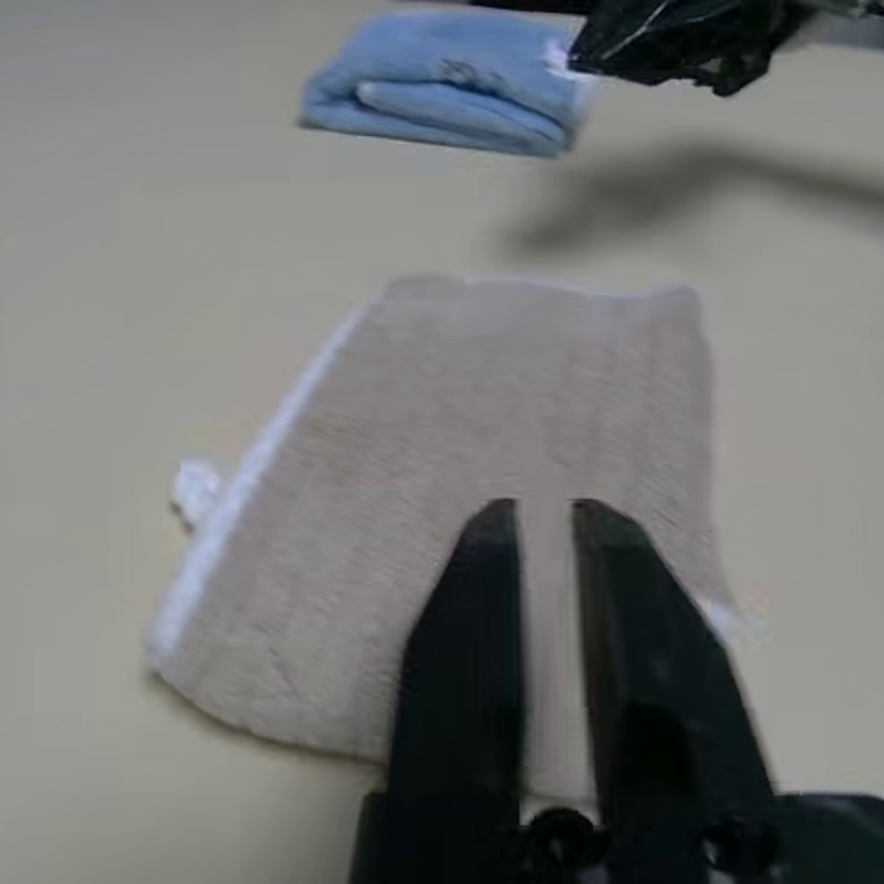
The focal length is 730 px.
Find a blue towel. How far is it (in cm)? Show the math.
Pixel: (481, 81)
Opposite edges: (334, 61), (584, 93)
Apparent span = √((584 - 334)² + (93 - 61)²) = 252 px
True span ≈ 15.7 cm
Distance from the camera = focal length × true span / apparent span = 730 × 15.7 / 252 = 45.5 cm
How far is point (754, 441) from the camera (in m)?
0.26
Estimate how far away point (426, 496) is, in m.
0.22
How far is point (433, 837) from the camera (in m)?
0.06
